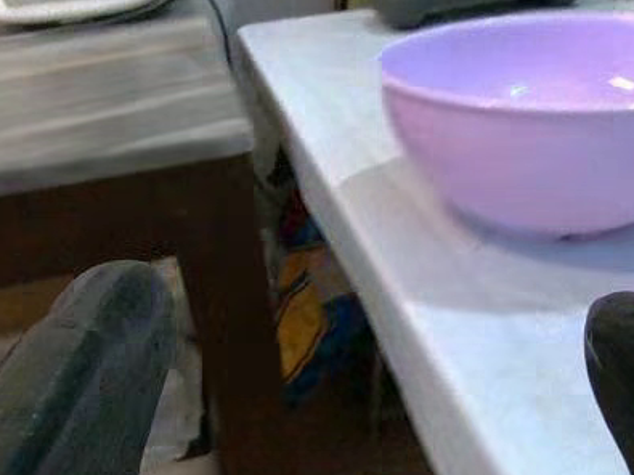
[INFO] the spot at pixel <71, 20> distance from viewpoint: 0.731 meters.
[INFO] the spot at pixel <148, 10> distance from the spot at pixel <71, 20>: 0.085 meters.
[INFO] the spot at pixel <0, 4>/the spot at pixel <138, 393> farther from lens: The spot at pixel <0, 4>.
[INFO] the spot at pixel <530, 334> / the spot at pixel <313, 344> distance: 0.691 meters.
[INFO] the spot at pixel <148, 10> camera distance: 0.755 meters.
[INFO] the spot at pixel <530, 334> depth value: 0.209 meters.
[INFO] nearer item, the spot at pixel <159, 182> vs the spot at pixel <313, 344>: The spot at pixel <159, 182>.
